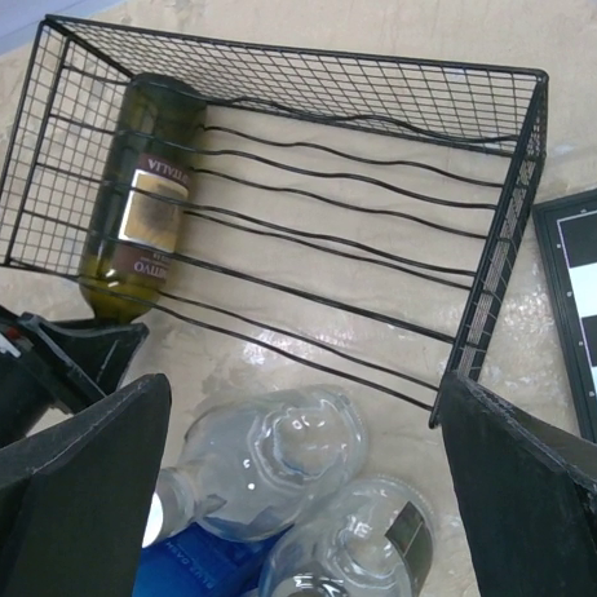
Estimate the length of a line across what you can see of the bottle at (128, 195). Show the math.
Physical size ≈ 6.9 cm
Endpoints: (99, 188), (179, 209)
Size in the image = √((179 − 99)² + (209 − 188)²) = 83 px
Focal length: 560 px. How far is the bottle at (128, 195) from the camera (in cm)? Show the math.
Distance from the camera = focal length × physical size ÷ size in the image = 560 × 6.9 ÷ 83 = 46.6 cm
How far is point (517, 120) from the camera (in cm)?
43.5
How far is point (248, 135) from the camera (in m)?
0.520
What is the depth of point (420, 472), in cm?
45.1
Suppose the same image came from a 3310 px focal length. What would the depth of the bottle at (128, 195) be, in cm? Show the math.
Distance from the camera = focal length × physical size ÷ size in the image = 3310 × 6.9 ÷ 83 = 275.2 cm
